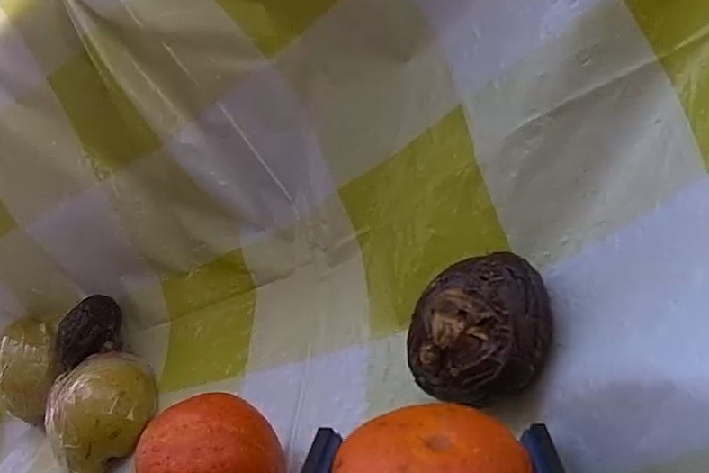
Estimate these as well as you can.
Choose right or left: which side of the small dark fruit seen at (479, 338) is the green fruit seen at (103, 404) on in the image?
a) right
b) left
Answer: b
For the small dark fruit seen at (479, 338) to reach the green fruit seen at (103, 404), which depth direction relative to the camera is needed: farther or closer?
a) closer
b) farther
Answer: b
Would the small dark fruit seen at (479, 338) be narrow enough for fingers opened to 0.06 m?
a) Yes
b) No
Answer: a
